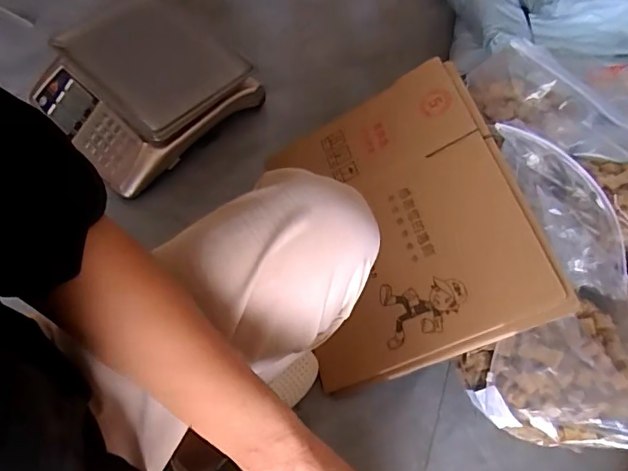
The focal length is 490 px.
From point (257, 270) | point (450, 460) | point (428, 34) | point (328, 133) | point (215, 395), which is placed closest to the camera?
point (215, 395)

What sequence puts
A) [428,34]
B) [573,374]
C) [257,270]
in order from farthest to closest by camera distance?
[428,34] → [573,374] → [257,270]

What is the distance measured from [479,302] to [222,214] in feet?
1.29

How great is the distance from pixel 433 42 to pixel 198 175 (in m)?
0.57

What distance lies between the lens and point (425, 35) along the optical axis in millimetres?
1047

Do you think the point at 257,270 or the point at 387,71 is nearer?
the point at 257,270

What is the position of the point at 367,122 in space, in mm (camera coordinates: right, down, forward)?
(89, -189, 820)

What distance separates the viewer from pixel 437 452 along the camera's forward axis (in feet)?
2.29

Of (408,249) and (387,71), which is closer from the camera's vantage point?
(408,249)

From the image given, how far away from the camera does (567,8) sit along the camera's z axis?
84.8 centimetres

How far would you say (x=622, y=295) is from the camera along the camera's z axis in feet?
2.30

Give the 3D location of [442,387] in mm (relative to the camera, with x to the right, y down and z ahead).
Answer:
(193, 229, 736)

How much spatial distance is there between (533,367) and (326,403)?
291mm

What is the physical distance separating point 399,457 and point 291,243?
458 mm

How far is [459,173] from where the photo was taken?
2.389ft

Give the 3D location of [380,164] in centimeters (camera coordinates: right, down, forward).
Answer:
(10.9, -11.7, 80.2)

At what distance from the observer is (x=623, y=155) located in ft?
2.37

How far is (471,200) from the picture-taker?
0.71 meters

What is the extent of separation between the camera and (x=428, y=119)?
775 mm

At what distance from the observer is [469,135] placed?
0.73 meters

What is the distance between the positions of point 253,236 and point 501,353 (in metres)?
0.41

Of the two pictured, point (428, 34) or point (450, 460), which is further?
point (428, 34)

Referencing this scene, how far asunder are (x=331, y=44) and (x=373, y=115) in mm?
374
